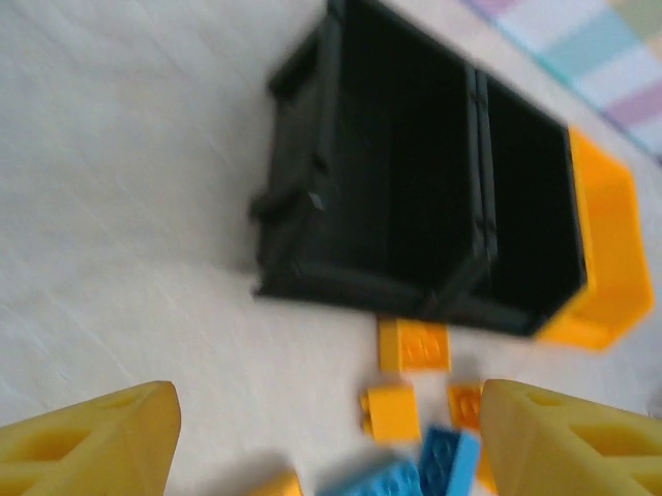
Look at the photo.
What depth would a depth sensor at the camera report for the small blue brick at pixel column 451, row 452 (cm)? Digits only.
26.7

What depth would a depth sensor at the camera report for the yellow brick at pixel column 389, row 405 (cm)? Digits only.
25.0

Would a 2 centimetres slot accommodate the yellow brick at pixel column 389, row 405 widthwise?
nope

